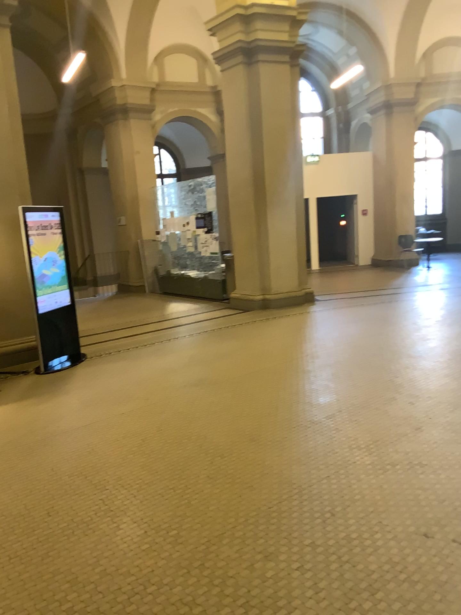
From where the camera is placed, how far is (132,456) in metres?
3.40

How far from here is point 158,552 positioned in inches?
93.9

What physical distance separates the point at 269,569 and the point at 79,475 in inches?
58.2

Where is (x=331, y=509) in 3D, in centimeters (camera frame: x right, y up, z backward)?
(53, -108, -263)

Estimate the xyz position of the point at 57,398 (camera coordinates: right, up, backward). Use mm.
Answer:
(-1583, -903, -4676)

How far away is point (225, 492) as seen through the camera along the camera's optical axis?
9.40ft

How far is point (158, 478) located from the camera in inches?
121

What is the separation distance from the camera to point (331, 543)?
2371 mm

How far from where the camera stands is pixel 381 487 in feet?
9.20

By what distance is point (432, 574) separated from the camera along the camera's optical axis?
2.13 meters

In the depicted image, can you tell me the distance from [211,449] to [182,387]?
1400 mm

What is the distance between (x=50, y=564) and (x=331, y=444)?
1833 millimetres

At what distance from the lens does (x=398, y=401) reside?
4.00m

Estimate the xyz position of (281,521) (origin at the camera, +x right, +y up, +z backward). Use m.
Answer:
(0.26, -1.11, -2.56)

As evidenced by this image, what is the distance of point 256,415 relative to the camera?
13.0ft
